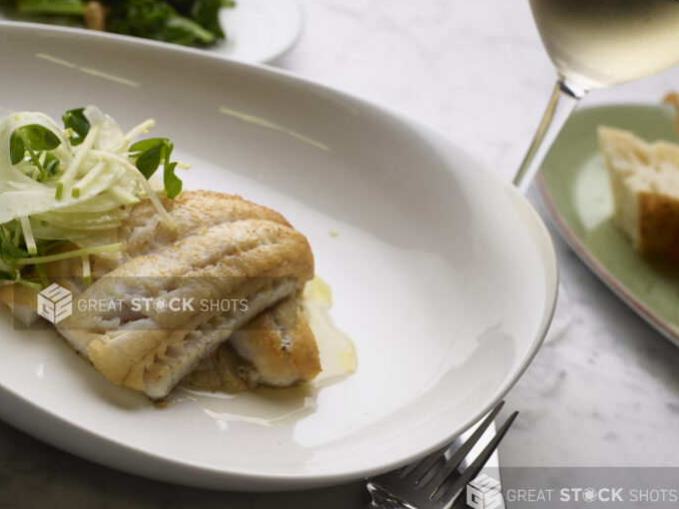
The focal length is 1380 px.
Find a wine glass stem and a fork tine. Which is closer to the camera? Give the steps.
Wine glass stem: at (548, 130), depth ≈ 52.1 cm
Fork tine: at (480, 458), depth ≈ 44.1 cm
Comparison: 44.1 < 52.1
Closer to the camera: fork tine
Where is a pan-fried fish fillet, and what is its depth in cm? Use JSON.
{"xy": [217, 292], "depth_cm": 43.3}
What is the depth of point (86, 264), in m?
0.440
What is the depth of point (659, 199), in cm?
57.6
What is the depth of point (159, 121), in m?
0.540
